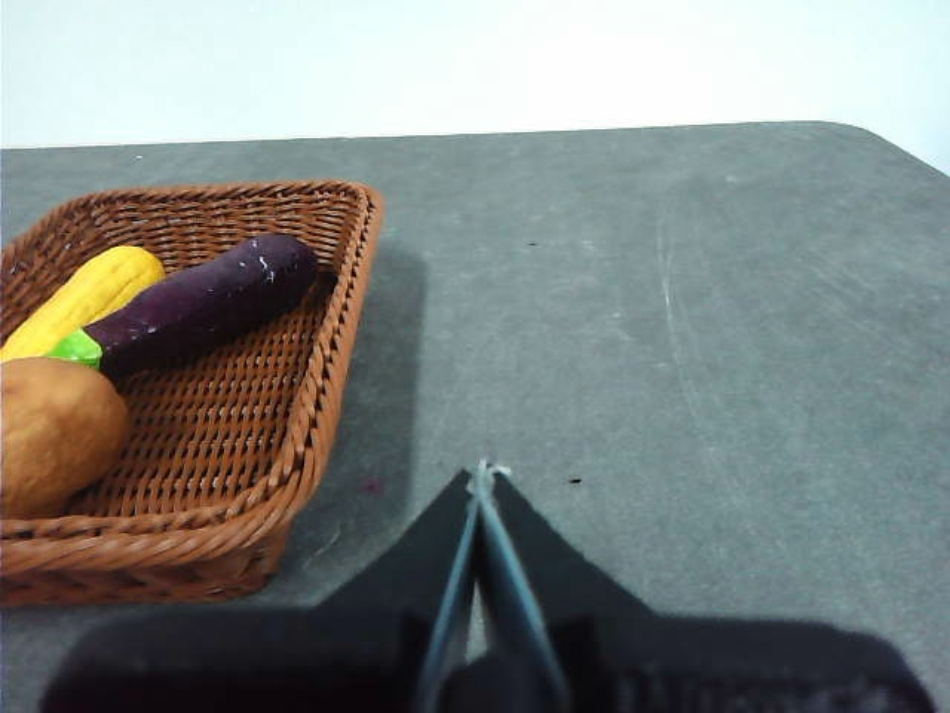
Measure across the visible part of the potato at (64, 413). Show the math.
True span ~ 5.4 cm
Opposite edges: (64, 361), (64, 505)
Span in pixels = 505 - 361 = 144 px
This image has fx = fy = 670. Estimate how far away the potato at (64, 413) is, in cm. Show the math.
Distance from the camera = focal length * true span / span in pixels = 670 * 5.4 / 144 = 25.1 cm
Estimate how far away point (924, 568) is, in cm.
25.2
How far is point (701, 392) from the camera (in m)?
0.342
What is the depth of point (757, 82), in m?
0.706
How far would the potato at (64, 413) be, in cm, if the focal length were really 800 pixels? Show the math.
Distance from the camera = focal length * true span / span in pixels = 800 * 5.4 / 144 = 30.0 cm
